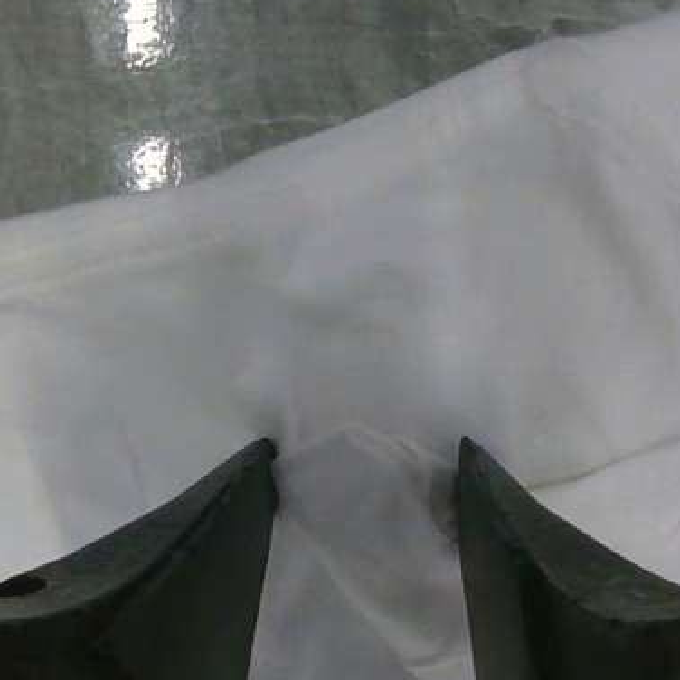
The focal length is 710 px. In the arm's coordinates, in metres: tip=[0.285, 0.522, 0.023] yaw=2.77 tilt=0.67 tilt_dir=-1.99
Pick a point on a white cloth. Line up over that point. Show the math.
White cloth: pixel (597, 257)
Spot straight below the gripper: (362, 460)
Gap right in the image ~ 0.048 m
Gap up in the image ~ 0.042 m
Image right, in the arm's axes = (cos(yaw), sin(yaw)) = (cos(2.77), sin(2.77)) = (-0.932, 0.363)
Image up, in the arm's axes = (-sin(yaw), cos(yaw)) = (-0.363, -0.932)
Move = gap right * image right + gap up * image up = 0.048 * (-0.932, 0.363) + 0.042 * (-0.363, -0.932) = (-0.060, -0.022) m
Goal = tip + move = (0.285, 0.522) + (-0.060, -0.022) = (0.225, 0.500) m
Distance to move = sqrt((-0.060)**2 + (-0.022)**2) = 0.064 m
Lined up already (within 0.02 m)? 0.064 >= 0.02, so no
